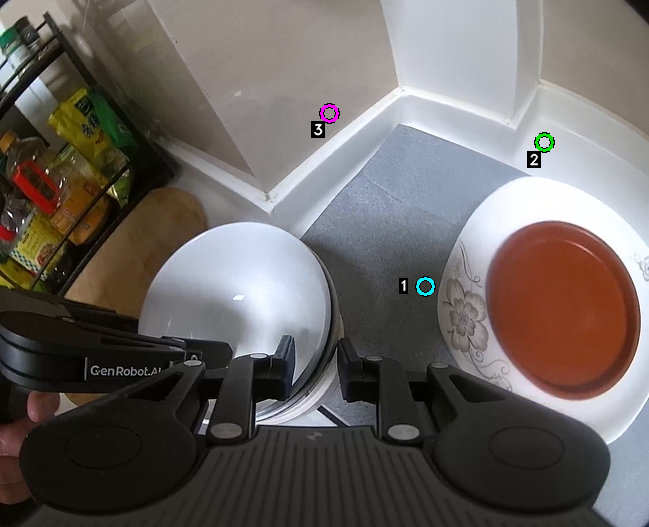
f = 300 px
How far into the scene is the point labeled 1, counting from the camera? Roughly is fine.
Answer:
25 cm
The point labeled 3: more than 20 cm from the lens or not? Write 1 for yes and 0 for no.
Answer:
1
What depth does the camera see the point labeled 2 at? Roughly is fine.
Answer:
28 cm
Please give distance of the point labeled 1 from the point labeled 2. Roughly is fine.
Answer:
28 cm
